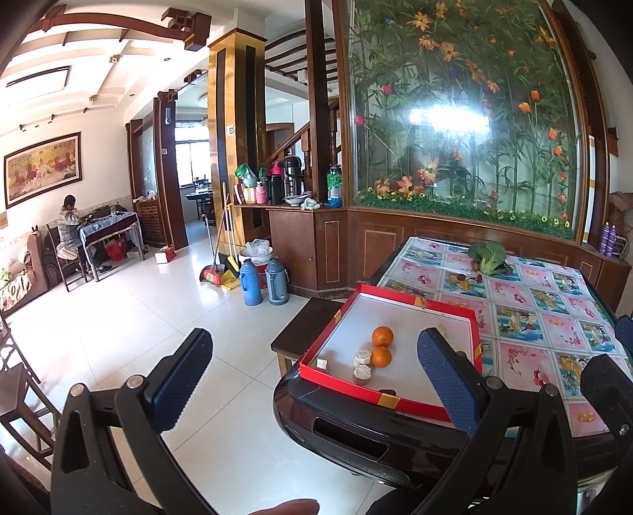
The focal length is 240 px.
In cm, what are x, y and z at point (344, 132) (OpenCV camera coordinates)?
(22.0, -91.1, 154.6)

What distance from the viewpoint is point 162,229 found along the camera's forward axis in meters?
3.281

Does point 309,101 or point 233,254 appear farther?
point 233,254

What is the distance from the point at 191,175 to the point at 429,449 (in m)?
5.666

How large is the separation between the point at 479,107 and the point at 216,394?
2318mm

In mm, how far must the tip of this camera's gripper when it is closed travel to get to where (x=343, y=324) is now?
323

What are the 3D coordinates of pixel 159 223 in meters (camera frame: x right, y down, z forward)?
(-2.452, -0.597, 3.275)

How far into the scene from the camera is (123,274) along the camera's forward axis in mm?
2510

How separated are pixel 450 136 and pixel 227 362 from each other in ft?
6.550

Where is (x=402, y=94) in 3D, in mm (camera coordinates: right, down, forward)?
(598, -1123, 1286)

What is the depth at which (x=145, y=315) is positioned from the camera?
1.707 m

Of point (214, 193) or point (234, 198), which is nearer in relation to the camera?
point (234, 198)

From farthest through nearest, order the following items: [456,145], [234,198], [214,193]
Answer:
[214,193], [234,198], [456,145]

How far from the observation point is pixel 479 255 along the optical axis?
0.627 metres

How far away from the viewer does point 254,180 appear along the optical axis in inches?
76.55

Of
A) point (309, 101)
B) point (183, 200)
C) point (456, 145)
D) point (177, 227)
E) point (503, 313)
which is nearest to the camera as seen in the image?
point (503, 313)

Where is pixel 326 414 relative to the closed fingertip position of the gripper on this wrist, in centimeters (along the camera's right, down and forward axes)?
(1.7, 16.8, 14.8)

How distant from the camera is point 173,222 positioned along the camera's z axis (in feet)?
10.478

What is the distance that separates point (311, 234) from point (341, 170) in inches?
20.28

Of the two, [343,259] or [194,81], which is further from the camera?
[194,81]

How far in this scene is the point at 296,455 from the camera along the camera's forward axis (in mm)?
774

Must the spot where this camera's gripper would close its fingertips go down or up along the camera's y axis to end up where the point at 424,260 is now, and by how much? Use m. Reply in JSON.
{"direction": "up", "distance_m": 0.036}

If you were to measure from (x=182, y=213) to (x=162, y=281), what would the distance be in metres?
1.383

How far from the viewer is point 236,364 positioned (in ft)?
4.243

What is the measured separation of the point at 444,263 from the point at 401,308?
340mm

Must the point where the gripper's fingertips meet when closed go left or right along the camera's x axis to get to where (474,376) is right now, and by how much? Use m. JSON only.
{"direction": "right", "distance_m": 0.059}

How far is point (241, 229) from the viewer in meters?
2.183
